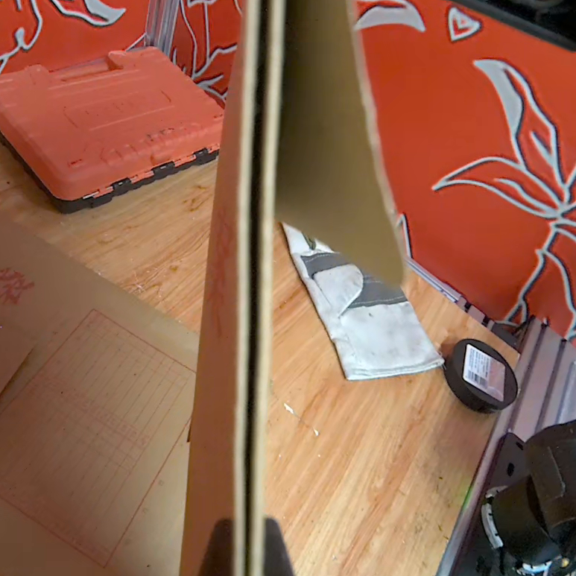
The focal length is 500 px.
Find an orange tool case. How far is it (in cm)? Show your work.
Location: (106, 124)
Edges: (10, 149), (212, 98)
Size in pixels = √((212 − 10)² + (149 − 98)²) = 208 px
True size ≈ 27.0 cm
Distance from the camera = focal length × true size ÷ size in pixels = 500 × 27.0 ÷ 208 = 64.9 cm
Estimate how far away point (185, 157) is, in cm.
63.9
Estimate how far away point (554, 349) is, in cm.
66.9
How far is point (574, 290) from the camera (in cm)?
65.5
